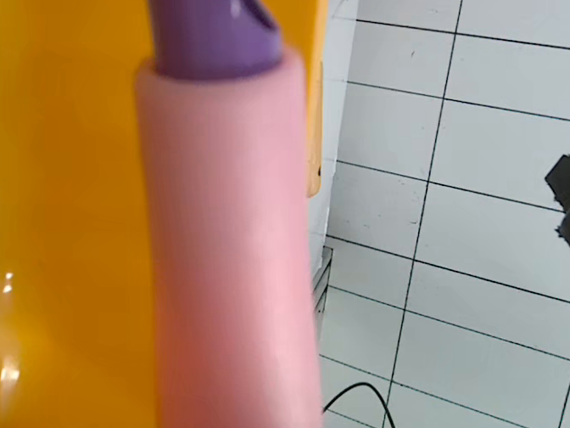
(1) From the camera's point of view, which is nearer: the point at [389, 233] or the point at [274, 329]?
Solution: point at [274, 329]
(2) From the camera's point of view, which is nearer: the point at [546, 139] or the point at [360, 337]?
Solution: point at [546, 139]
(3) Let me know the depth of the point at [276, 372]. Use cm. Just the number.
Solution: 7
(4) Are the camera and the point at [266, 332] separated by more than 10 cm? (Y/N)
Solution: N
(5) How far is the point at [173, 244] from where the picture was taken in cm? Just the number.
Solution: 6
